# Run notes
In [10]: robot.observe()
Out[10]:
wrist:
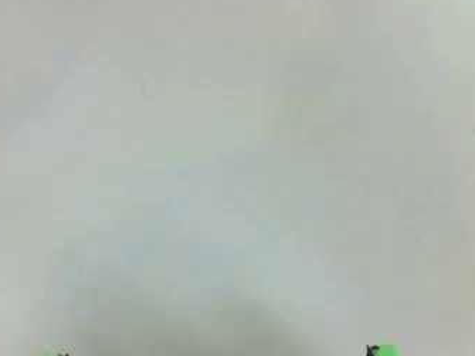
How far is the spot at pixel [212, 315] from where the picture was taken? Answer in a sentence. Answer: Relative to the camera, the spot at pixel [212, 315] sits at a depth of 24.6 centimetres.
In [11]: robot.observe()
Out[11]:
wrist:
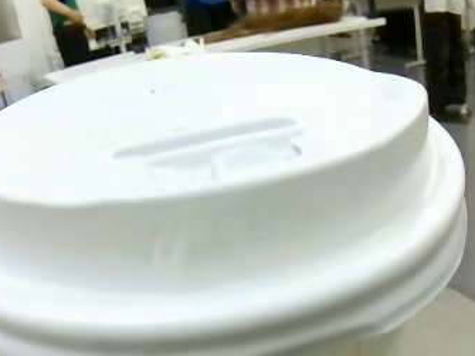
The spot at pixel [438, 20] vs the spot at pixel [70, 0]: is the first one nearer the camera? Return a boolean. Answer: True
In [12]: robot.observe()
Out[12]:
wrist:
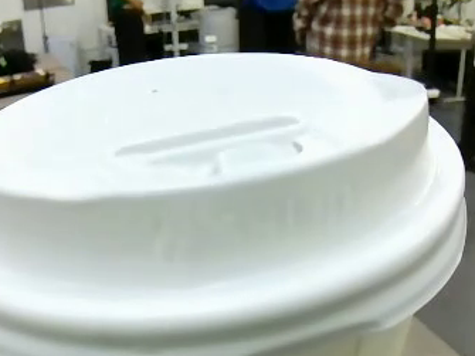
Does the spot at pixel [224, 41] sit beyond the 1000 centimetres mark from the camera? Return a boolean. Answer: False
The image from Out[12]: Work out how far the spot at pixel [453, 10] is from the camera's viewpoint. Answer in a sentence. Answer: The spot at pixel [453, 10] appears at a camera distance of 551.9 centimetres.
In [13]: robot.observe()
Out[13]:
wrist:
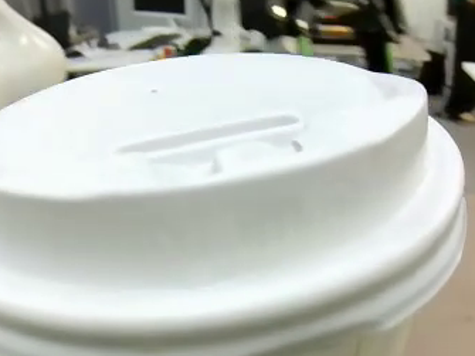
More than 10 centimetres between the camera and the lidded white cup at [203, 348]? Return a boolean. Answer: False
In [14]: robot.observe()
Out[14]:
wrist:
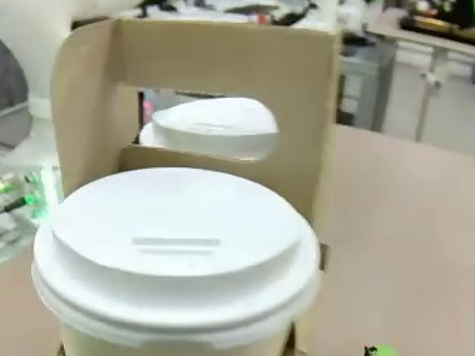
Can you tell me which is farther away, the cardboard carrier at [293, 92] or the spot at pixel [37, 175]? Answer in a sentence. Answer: Depth comparison of the cardboard carrier at [293, 92] and the spot at pixel [37, 175]: the farther is the spot at pixel [37, 175].
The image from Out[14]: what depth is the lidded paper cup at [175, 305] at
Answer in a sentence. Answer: Looking through the camera, the lidded paper cup at [175, 305] is about 12.6 centimetres away.
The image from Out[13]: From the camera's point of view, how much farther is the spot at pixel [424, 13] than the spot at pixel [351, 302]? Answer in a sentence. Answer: Seen from the camera, the spot at pixel [424, 13] lies further off than the spot at pixel [351, 302] by about 584.9 centimetres.
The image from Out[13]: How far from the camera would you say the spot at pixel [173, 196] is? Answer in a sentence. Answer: The distance from the camera to the spot at pixel [173, 196] comes out to 5.7 centimetres.
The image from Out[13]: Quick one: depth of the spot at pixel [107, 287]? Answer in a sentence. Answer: The picture puts the spot at pixel [107, 287] at a depth of 5.9 centimetres.
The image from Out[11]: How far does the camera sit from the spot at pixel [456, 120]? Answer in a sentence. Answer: The depth of the spot at pixel [456, 120] is 340.8 centimetres.
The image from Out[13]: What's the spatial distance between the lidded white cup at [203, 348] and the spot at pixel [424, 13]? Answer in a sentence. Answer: The lidded white cup at [203, 348] and the spot at pixel [424, 13] sit about 662.8 centimetres from each other.
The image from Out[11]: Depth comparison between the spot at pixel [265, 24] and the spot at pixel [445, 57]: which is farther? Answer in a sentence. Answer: For the spot at pixel [265, 24] versus the spot at pixel [445, 57], the deeper object is the spot at pixel [445, 57].
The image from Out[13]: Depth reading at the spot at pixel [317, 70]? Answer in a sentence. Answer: The spot at pixel [317, 70] is at a depth of 10.8 centimetres.
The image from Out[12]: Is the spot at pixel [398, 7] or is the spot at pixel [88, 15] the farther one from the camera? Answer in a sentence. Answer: Seen from the camera, of the spot at pixel [398, 7] and the spot at pixel [88, 15] the further one is the spot at pixel [88, 15].
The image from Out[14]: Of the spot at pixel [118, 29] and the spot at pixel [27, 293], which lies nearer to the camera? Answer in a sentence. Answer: Measured from the camera, the closer of the spot at pixel [118, 29] and the spot at pixel [27, 293] is the spot at pixel [118, 29].
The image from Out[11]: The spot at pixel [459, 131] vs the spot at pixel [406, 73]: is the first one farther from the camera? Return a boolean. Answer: False
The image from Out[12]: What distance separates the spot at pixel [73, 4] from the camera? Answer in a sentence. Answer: From where the picture was taken, the spot at pixel [73, 4] is about 606.5 centimetres away.
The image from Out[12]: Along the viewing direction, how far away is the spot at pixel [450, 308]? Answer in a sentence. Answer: Looking through the camera, the spot at pixel [450, 308] is about 209.7 centimetres away.
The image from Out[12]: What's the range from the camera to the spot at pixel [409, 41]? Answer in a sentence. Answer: The camera sees the spot at pixel [409, 41] at a depth of 374.9 centimetres.
